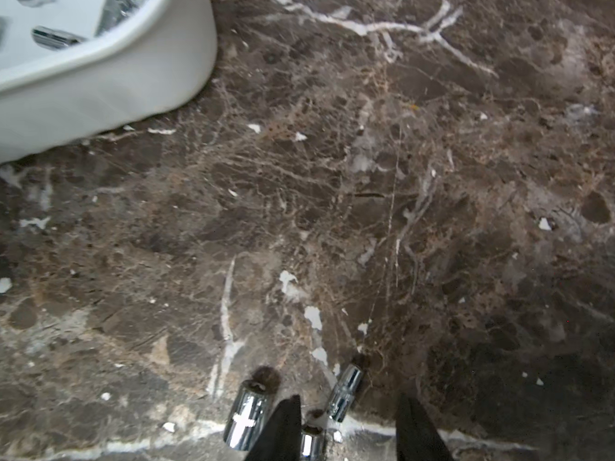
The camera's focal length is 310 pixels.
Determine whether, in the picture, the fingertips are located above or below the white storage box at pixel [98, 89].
below
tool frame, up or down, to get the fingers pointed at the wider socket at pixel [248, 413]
down
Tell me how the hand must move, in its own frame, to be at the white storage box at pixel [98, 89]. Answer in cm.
left 12.0 centimeters / up 7.9 centimeters / forward 10.0 centimeters
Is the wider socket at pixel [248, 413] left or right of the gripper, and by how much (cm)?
left 4.7 centimeters
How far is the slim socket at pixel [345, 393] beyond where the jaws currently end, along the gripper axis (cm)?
about 4.4 centimeters
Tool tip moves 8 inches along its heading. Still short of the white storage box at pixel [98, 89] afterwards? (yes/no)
no
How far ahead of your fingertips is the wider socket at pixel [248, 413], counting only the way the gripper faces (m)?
about 0.035 meters
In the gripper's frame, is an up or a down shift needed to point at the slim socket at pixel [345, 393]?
down
